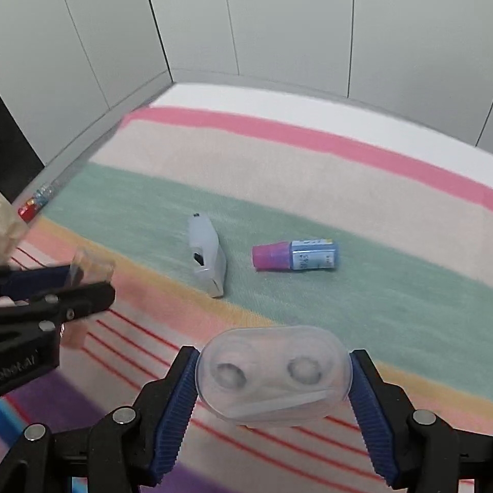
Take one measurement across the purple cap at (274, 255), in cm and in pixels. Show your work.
True span ≈ 2.6 cm
Edge pixels: (252, 255), (290, 255)
Span in pixels = 290 − 252 = 38 px
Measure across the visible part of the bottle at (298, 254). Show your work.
True span ≈ 5.7 cm
Edge pixels: (252, 257), (337, 253)
Span in pixels = √((337 − 252)² + (257 − 253)²) = 85 px
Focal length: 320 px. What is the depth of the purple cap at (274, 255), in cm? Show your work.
Distance = focal length × true span ÷ span in pixels = 320 × 2.6 ÷ 38 = 21.9 cm
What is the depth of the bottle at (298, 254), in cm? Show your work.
Distance = focal length × true span ÷ span in pixels = 320 × 5.7 ÷ 85 = 21.5 cm
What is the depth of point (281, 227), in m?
0.237
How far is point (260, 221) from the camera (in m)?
0.241
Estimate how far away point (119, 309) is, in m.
0.213
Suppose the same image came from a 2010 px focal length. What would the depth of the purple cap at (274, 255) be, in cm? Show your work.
Distance = focal length × true span ÷ span in pixels = 2010 × 2.6 ÷ 38 = 137.5 cm
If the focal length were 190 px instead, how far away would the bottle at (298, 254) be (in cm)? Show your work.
Distance = focal length × true span ÷ span in pixels = 190 × 5.7 ÷ 85 = 12.7 cm
